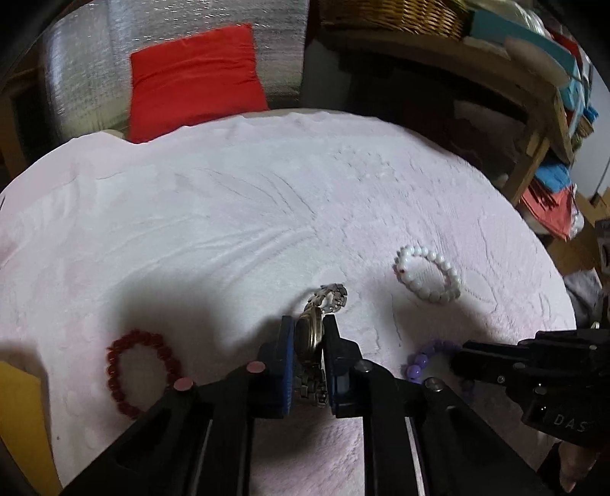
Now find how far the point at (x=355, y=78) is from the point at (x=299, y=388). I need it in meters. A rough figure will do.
That's roughly 1.08 m.
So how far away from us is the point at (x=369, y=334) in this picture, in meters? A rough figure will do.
The depth is 0.14 m.
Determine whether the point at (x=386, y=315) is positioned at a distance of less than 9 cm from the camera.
No.
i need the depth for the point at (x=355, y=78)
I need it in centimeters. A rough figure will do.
75 cm or so.
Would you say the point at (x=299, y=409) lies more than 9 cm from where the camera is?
Yes.
